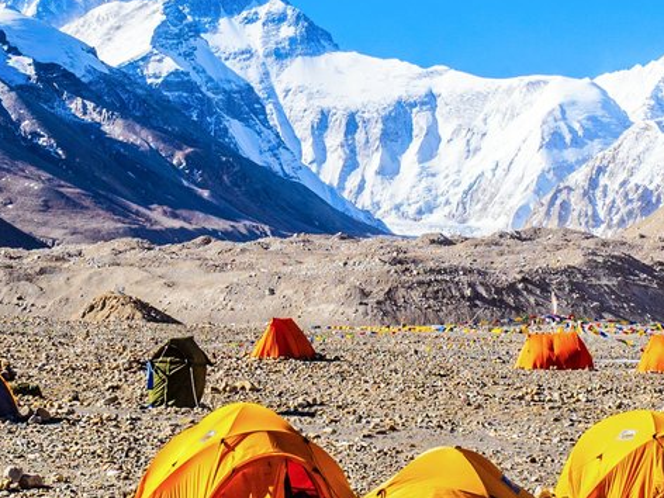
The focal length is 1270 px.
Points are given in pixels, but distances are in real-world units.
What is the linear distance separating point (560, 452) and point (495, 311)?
40010 mm

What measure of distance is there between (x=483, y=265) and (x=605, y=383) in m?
38.2

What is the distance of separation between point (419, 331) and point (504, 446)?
31084 mm

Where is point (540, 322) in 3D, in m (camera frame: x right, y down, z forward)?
(9.46, 3.36, 58.25)

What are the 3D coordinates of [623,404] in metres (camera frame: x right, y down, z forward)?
(5.90, 3.15, 26.06)

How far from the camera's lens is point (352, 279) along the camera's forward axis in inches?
2407

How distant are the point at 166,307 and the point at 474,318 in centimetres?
1493

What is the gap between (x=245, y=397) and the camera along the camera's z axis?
25887mm

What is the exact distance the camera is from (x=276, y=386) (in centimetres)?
2793

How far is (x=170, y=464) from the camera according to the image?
14.2m

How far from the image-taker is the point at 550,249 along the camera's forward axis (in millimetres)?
77098

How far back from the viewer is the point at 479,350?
41596 mm

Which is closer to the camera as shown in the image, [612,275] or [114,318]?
[114,318]

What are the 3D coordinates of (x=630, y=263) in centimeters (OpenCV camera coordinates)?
(1635, 82, 7072)

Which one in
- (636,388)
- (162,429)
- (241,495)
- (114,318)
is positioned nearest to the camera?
(241,495)

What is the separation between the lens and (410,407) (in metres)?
24.9

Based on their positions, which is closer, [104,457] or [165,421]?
[104,457]

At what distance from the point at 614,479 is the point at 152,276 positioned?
52726 millimetres

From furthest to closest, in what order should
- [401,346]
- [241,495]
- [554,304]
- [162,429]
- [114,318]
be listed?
[554,304] > [114,318] > [401,346] > [162,429] > [241,495]

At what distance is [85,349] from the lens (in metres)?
33.0

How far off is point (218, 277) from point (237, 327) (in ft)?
44.6

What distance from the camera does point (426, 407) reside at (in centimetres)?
2500

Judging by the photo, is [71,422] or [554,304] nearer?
[71,422]
